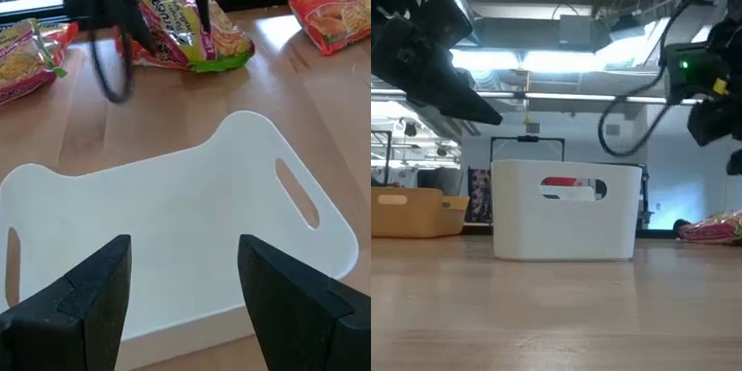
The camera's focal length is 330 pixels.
1. If the gripper moves 31 centimeters in the direction it points, is it still short of the white tray seen at x=160, y=223, or not? Yes or no?
No.
2. From the jaws, how far left or right is the white tray seen at x=160, y=223?
Left by 0.4 centimeters.
